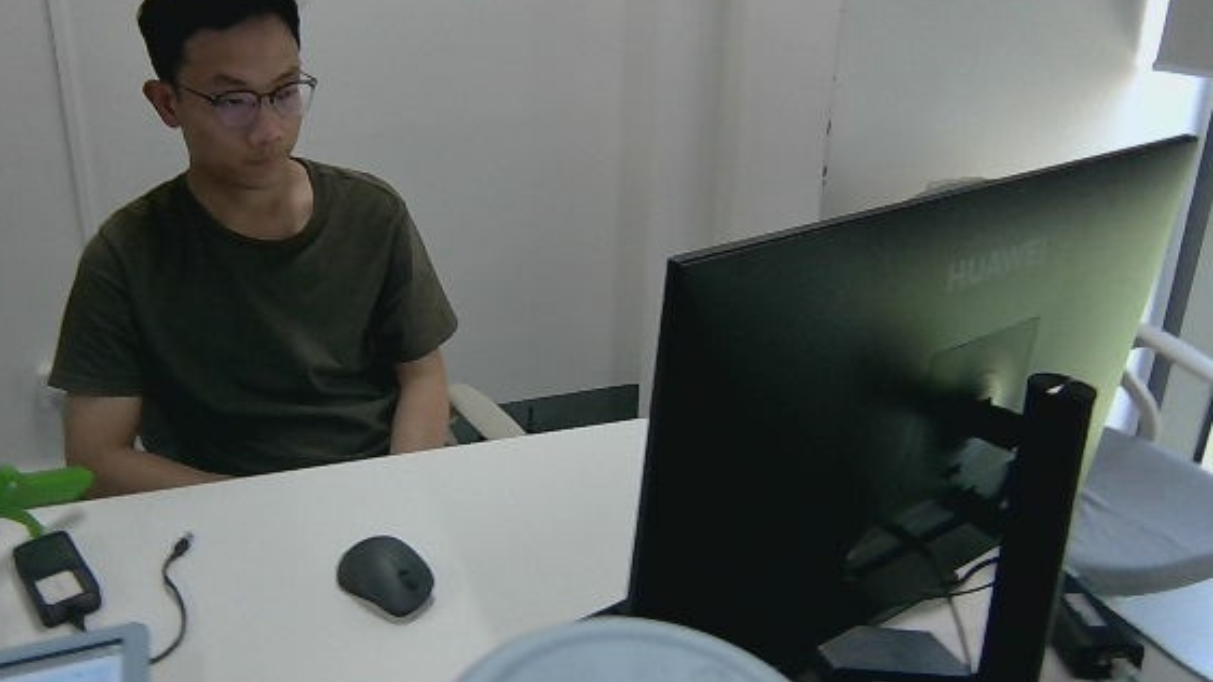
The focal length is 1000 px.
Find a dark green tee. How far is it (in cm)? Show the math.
Pixel: (255, 346)
Edges: (78, 273), (423, 353)
Apparent span = √((423 - 78)² + (353 - 273)²) = 354 px
Physical span ≈ 45.6 cm
Distance from the camera = focal length · physical span / apparent span = 1000 · 45.6 / 354 = 128.8 cm
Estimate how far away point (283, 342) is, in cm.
132.3
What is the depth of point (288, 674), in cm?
85.0
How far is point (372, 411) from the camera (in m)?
1.387
